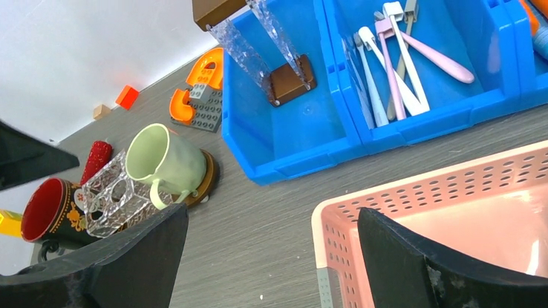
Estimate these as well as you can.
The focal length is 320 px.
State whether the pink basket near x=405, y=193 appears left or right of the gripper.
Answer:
right
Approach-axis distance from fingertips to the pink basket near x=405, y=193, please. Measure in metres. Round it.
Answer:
~0.10 meters
